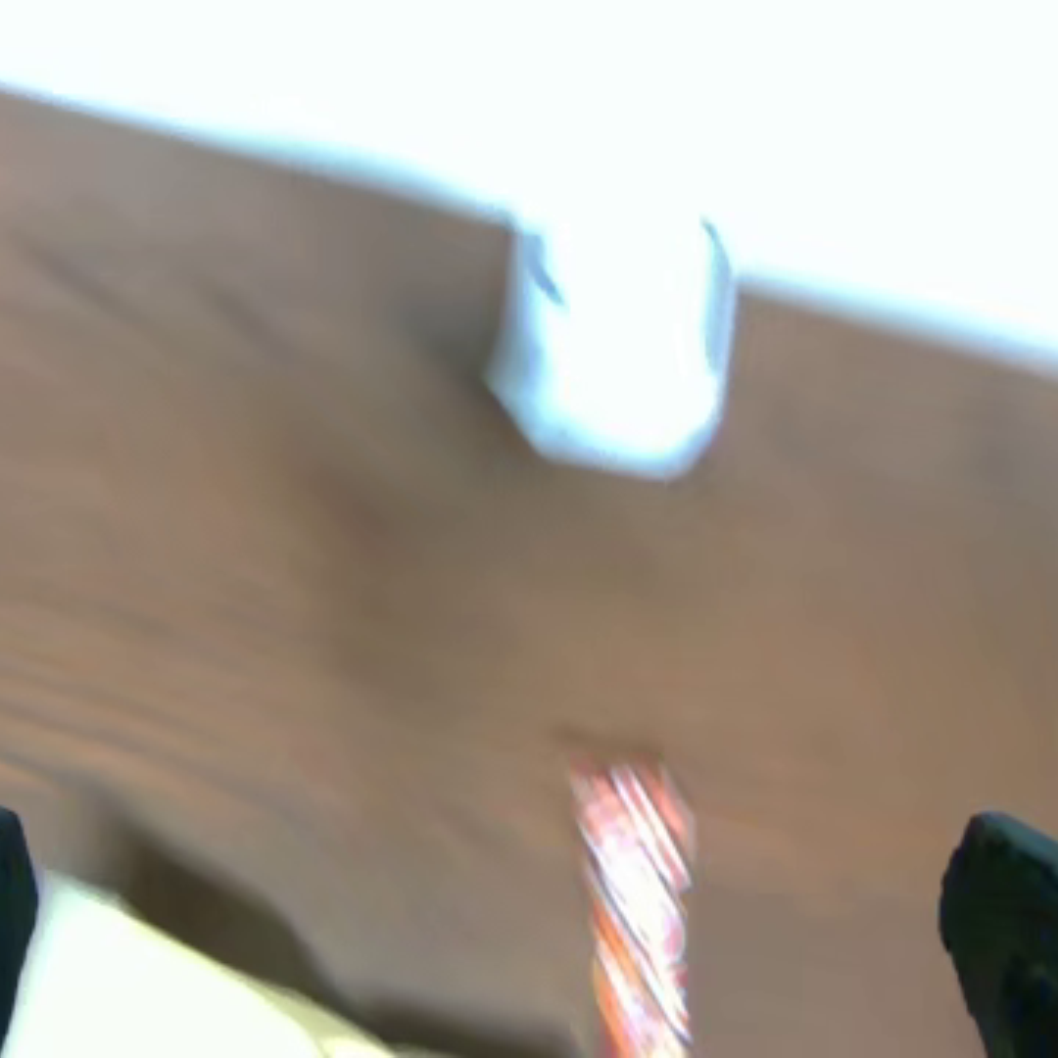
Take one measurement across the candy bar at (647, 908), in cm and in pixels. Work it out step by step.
Real size: about 3.9 cm
Endpoints: (591, 915), (682, 905)
Size in the image = sqrt((682 - 591)^2 + (915 - 905)^2) = 92 px
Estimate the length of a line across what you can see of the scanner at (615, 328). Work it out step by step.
Real size: about 12.5 cm
Endpoints: (593, 465), (639, 190)
Size in the image = sqrt((639 - 593)^2 + (465 - 190)^2) = 279 px
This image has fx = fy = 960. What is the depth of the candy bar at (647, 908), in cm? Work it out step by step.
Depth = focal length * real size / size in the image = 960 * 3.9 / 92 = 40.7 cm
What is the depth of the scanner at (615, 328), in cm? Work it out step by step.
Depth = focal length * real size / size in the image = 960 * 12.5 / 279 = 43.0 cm
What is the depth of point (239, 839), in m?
0.364
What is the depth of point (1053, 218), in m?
0.549
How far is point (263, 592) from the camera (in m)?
0.396
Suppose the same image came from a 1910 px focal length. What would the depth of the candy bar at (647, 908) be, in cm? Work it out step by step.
Depth = focal length * real size / size in the image = 1910 * 3.9 / 92 = 81.0 cm
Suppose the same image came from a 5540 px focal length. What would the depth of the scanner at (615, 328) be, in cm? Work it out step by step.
Depth = focal length * real size / size in the image = 5540 * 12.5 / 279 = 248.2 cm
